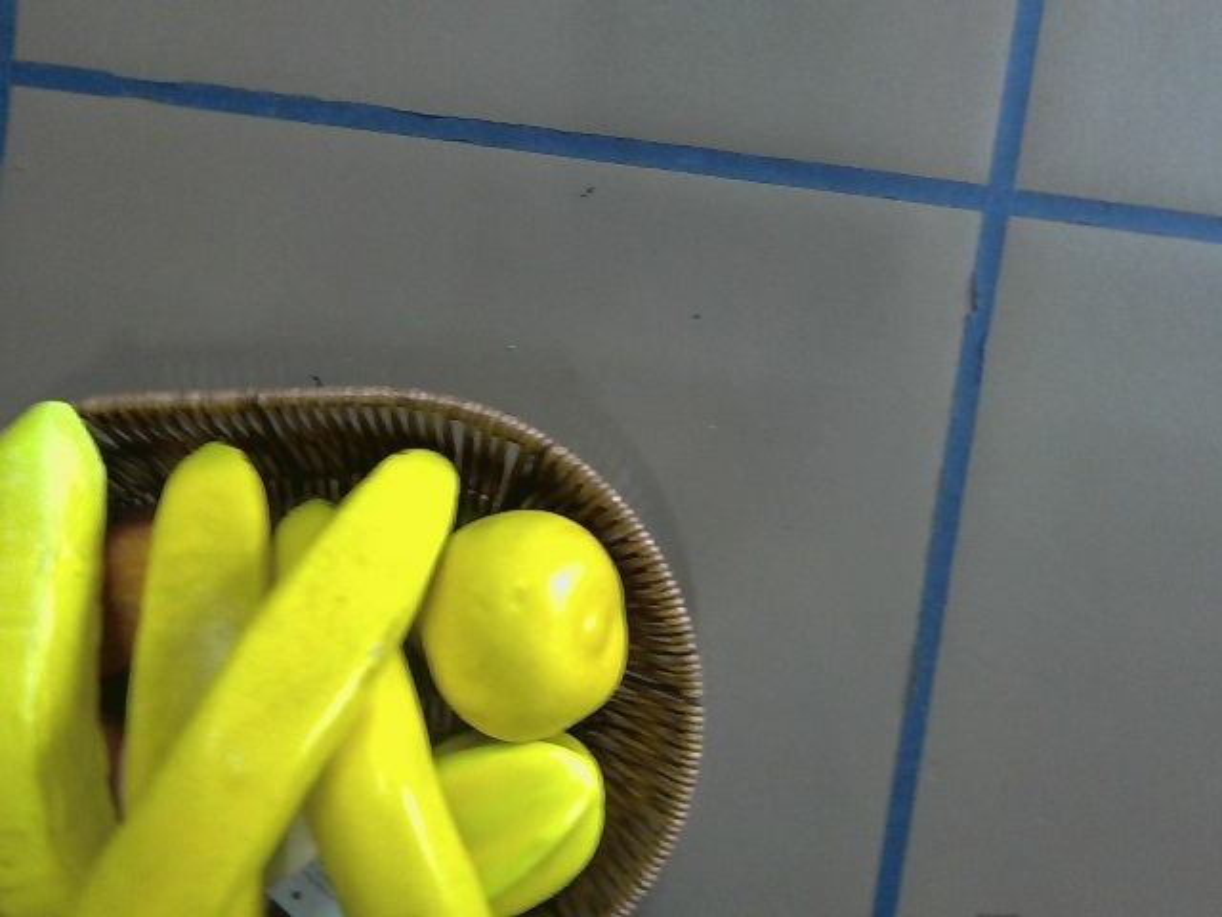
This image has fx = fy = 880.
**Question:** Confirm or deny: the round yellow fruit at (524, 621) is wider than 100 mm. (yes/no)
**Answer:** no

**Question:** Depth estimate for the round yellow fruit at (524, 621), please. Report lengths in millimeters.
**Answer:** 285 mm.

